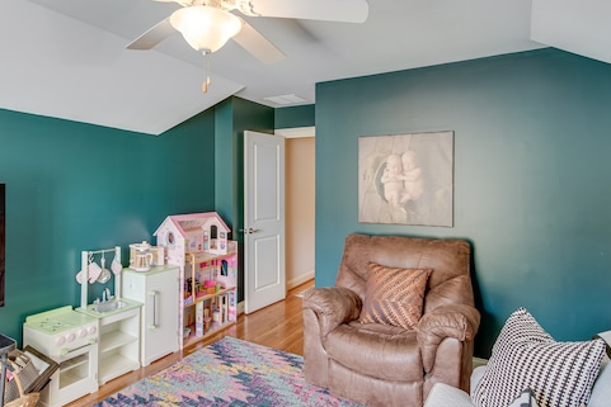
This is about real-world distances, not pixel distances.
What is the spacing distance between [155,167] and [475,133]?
2746mm

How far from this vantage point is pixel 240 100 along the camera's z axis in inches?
164

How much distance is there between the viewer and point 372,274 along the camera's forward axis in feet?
9.55

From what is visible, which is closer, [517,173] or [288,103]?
[517,173]

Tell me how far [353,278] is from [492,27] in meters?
1.95

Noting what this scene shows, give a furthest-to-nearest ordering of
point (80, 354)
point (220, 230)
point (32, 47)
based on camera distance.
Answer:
point (220, 230) → point (80, 354) → point (32, 47)

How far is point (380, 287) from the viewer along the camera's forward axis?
2.80 meters

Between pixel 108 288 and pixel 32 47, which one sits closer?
pixel 32 47

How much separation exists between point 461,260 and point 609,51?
1.52 m

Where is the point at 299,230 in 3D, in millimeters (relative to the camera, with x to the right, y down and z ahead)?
(-109, 374, 5632)

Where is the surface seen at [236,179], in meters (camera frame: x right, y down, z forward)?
(-0.76, -0.27, 4.20)

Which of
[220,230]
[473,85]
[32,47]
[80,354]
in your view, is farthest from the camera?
[220,230]

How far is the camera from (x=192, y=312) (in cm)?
373

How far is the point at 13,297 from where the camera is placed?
95.6 inches

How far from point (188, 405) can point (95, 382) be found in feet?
2.28

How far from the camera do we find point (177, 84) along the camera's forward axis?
120 inches

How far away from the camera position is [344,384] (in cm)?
254

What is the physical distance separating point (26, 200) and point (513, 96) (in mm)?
3519

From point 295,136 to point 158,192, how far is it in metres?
1.84

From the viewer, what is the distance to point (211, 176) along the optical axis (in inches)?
165

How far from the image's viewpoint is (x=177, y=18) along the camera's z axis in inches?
57.2

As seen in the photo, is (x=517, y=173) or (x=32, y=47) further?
(x=517, y=173)

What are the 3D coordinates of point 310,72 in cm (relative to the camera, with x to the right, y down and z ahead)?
(4, -113, 326)
